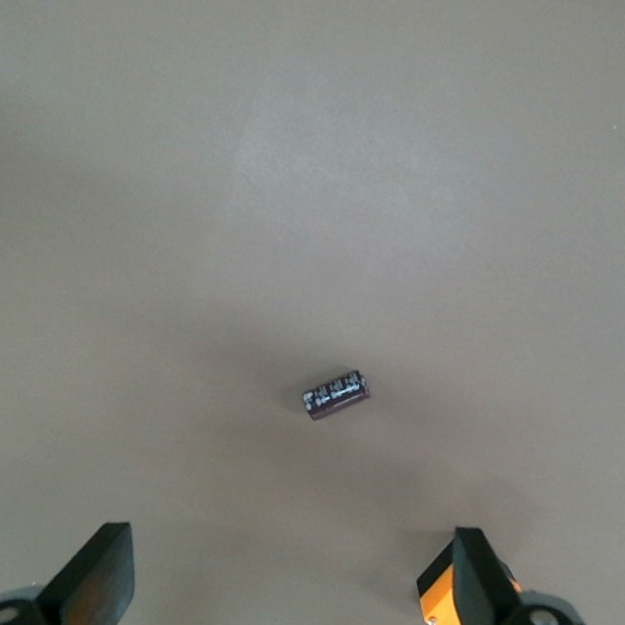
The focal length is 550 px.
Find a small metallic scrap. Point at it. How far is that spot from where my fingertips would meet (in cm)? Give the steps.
Where the fingertips would meet: pixel (298, 540), depth ≈ 16.4 cm
Small metallic scrap: pixel (348, 389), depth ≈ 53.2 cm
Ahead = object depth - fingertip depth = 53.2 - 16.4 = 36.8 cm
Right of the fingertips ≈ 2.4 cm
Down from the fingertips ≈ -1.3 cm
Total distance = √(ahead² + right² + down²) = √(36.8² + 2.4² + (-1.3)²) = 36.9 cm
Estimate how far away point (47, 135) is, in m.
0.52
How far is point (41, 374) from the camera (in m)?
0.56
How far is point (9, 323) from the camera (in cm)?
55.2
